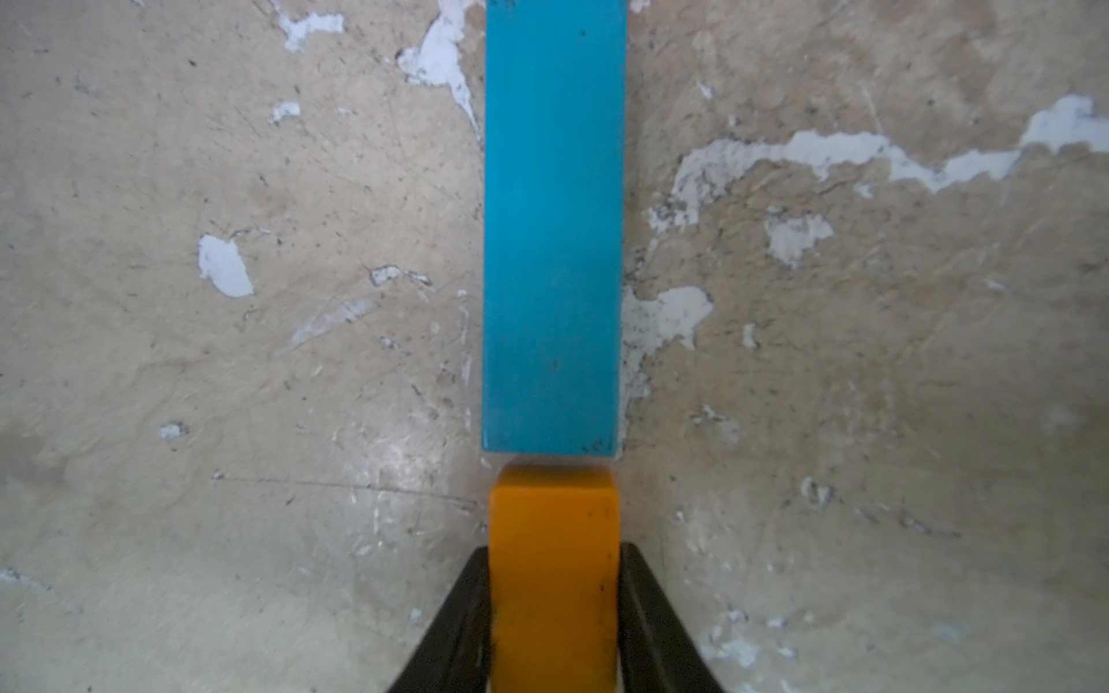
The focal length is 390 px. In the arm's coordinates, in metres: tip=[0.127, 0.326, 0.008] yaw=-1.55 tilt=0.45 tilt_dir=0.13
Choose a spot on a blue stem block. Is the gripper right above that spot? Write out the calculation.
Blue stem block: at (552, 228)
Going straight down, the gripper lands at: (553, 567)
Offset right in the image ≈ 0.001 m
Offset up in the image ≈ 0.074 m
Image right, in the arm's axes = (cos(yaw), sin(yaw)) = (cos(-1.55), sin(-1.55)) = (0.021, -1.000)
Image up, in the arm's axes = (-sin(yaw), cos(yaw)) = (1.000, 0.021)
Move = offset right × image right + offset up × image up = 0.001 × (0.021, -1.000) + 0.074 × (1.000, 0.021) = (0.074, 0.001) m
Target = tip + move = (0.127, 0.326) + (0.074, 0.001) = (0.201, 0.327) m
Length of the move = √(0.074² + 0.001²) = 0.074 m
Lined up (within 0.02 m)? 0.074 ≥ 0.02, so no
